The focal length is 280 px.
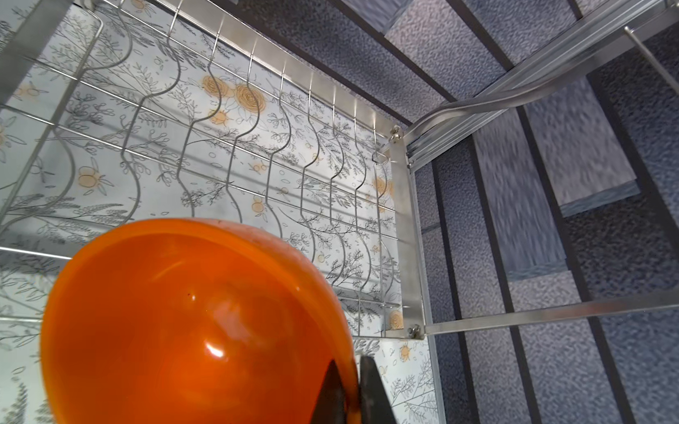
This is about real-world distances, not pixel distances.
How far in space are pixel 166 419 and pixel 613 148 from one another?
1.645ft

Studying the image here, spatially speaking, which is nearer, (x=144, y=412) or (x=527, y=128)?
(x=144, y=412)

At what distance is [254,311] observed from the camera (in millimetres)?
128

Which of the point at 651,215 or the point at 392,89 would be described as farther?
the point at 392,89

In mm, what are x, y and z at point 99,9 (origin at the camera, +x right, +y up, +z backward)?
(-237, 187, -284)

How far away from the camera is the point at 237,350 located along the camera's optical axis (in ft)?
0.416

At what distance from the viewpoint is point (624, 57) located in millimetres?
352

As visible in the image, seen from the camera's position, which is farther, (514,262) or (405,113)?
(405,113)

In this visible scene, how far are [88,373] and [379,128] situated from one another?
1.309 feet

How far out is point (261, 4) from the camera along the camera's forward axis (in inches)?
14.20

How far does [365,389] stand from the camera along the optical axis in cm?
7.6

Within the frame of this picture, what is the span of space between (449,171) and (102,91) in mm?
524

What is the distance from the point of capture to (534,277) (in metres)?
0.380

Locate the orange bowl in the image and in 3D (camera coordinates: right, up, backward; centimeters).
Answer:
[190, 339], at (-6.7, -5.3, -12.5)

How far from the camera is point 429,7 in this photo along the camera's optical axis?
0.369 m

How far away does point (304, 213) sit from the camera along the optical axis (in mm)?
349

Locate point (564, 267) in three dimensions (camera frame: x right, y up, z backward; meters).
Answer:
(0.299, -0.069, -0.353)

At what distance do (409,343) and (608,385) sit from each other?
0.724ft
